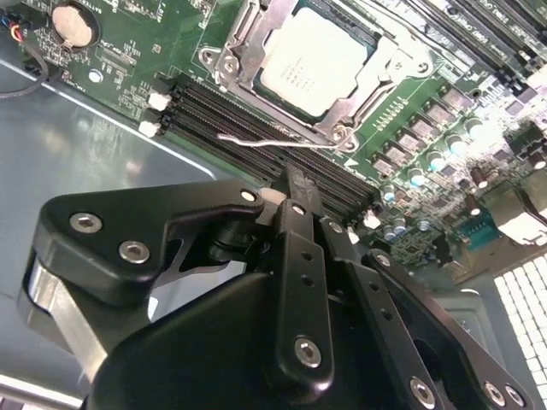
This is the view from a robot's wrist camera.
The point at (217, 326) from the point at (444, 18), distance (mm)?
The point at (217, 326) and the point at (444, 18) sit about 165 mm from each other.
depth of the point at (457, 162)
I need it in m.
In this image, the depth of the point at (457, 162) is roughly 0.203 m.
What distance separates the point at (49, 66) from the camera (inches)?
Seen from the camera, the point at (49, 66) lies at a depth of 7.7 in.
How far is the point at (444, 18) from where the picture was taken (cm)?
The z-distance from the camera to the point at (444, 18) is 15.3 cm.
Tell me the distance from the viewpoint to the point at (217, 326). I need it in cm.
In this image, the depth of the point at (217, 326) is roughly 6.8 cm.
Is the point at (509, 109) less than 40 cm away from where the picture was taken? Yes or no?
Yes.
